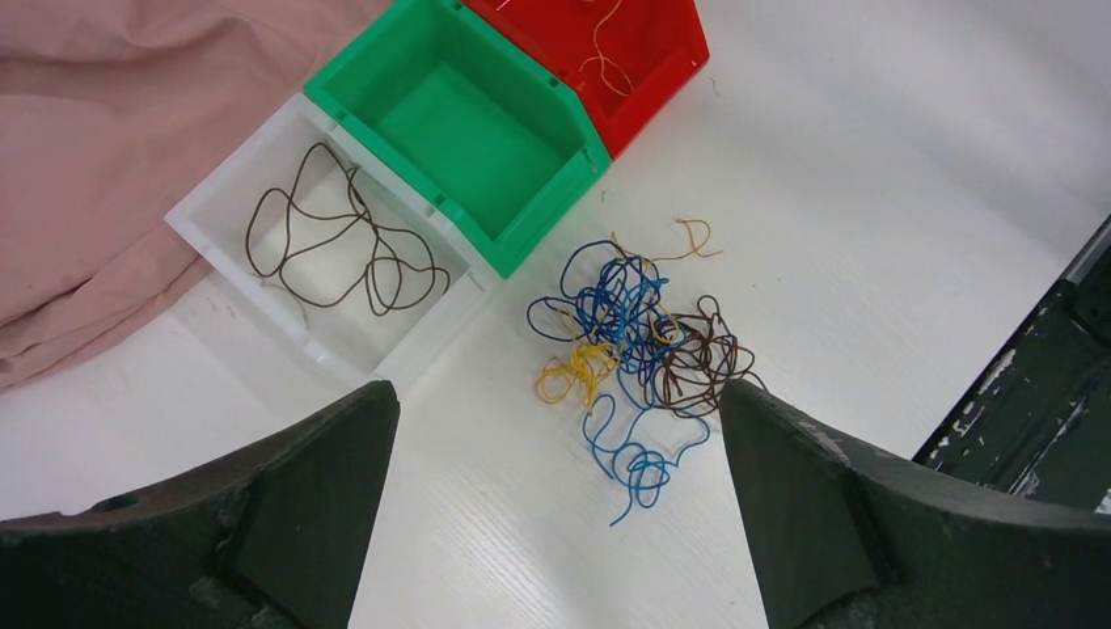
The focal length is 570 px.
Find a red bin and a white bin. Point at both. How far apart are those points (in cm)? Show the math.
Red bin: pixel (646, 36), depth ≈ 45.4 cm
White bin: pixel (364, 346), depth ≈ 42.0 cm
Gap across the image ≈ 32.8 cm
Depth gap = 45.4 - 42.0 = 3.4 cm
Distance = √(gap across the image² + depth gap²) = √(32.8² + 3.4²) = 33.0 cm
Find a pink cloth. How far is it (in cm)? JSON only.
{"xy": [144, 81], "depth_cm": 43.2}
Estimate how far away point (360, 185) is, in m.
0.439
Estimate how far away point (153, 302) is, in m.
0.413
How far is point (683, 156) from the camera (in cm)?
45.8
